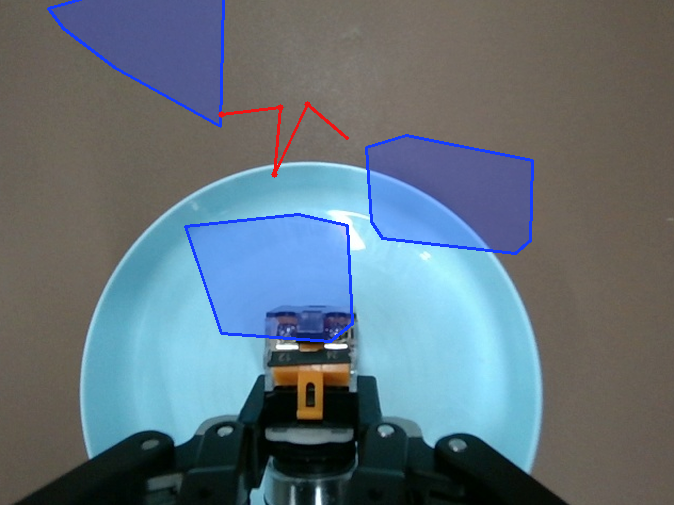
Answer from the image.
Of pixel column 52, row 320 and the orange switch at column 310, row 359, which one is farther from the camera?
pixel column 52, row 320
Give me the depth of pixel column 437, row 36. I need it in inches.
about 7.5 inches
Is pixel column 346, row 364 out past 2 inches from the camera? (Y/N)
Y
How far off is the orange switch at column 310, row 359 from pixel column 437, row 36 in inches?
about 6.1 inches
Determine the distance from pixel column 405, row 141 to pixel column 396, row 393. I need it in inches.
about 4.5 inches
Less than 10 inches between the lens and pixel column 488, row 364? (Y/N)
Y
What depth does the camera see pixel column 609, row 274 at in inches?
about 7.2 inches
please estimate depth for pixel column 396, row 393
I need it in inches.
about 7.1 inches
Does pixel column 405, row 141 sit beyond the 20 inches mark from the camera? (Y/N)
N
